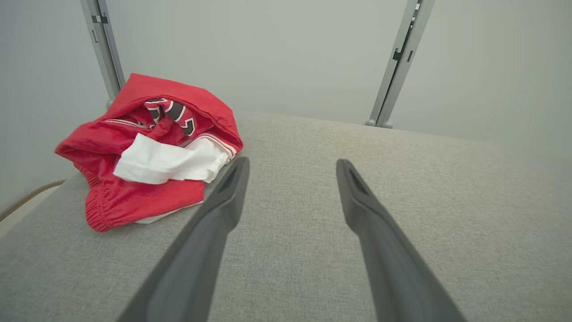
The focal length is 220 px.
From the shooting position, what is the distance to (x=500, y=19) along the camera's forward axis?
627 mm

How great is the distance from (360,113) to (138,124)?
75.5cm

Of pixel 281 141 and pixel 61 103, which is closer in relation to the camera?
pixel 281 141

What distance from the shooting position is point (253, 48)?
737 millimetres

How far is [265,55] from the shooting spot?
746 millimetres

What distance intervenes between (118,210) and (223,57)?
68.0 cm

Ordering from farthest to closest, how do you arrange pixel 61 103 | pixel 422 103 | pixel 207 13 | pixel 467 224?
pixel 422 103 → pixel 207 13 → pixel 61 103 → pixel 467 224

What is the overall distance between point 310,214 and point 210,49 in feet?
2.34

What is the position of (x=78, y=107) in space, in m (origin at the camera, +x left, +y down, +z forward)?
(0.595, -0.139, 0.607)

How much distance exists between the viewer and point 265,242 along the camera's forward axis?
226mm

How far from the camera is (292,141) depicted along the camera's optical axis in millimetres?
387

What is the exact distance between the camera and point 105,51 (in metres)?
0.74

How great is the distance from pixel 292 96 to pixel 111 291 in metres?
0.75

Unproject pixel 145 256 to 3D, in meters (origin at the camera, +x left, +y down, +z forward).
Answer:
(0.132, 0.096, 0.204)

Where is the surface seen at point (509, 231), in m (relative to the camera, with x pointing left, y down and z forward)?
(-0.287, 0.098, 0.263)

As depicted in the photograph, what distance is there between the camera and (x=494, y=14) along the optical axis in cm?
62.3

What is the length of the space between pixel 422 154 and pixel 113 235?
47.2 centimetres

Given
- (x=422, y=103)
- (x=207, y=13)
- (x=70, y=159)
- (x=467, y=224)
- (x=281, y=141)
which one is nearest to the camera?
(x=70, y=159)

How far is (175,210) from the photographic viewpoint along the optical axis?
0.24 meters

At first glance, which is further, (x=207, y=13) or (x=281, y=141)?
(x=207, y=13)

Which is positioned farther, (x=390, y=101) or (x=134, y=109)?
(x=390, y=101)

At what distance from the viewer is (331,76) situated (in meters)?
0.77

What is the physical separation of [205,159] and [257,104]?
60.7cm
